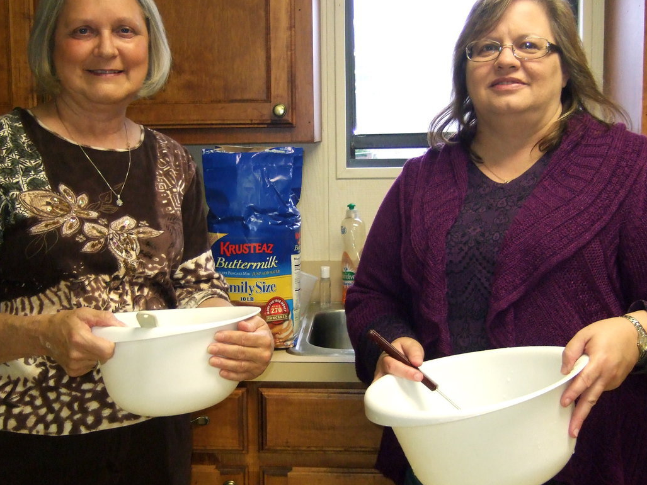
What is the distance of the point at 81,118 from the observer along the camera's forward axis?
972 mm

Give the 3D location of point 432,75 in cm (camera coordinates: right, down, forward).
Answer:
(35, -53, 189)

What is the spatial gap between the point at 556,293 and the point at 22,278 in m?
0.81

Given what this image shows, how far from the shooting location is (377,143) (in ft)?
6.20

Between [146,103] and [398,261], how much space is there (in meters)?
0.77

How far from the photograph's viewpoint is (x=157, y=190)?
1.01 meters

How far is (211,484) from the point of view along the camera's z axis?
51.1 inches

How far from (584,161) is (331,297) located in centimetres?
97

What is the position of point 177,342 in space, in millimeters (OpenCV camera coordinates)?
(-179, 122, 719)

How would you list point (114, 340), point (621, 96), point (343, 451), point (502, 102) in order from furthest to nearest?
point (621, 96) → point (343, 451) → point (502, 102) → point (114, 340)

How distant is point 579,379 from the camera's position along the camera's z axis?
698mm

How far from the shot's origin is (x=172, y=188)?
3.39 feet

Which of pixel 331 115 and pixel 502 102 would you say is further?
pixel 331 115

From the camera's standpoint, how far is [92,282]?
2.96 ft

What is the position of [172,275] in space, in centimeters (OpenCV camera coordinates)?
(-27, 6, 107)

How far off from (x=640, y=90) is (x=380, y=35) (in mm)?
796

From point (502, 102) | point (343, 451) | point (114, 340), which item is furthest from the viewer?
point (343, 451)

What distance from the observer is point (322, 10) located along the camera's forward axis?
1.76m

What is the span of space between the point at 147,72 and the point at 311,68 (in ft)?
1.54

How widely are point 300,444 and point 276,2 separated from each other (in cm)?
100

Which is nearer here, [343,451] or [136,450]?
[136,450]

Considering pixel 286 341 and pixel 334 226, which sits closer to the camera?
pixel 286 341

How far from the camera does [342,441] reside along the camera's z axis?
1262 mm
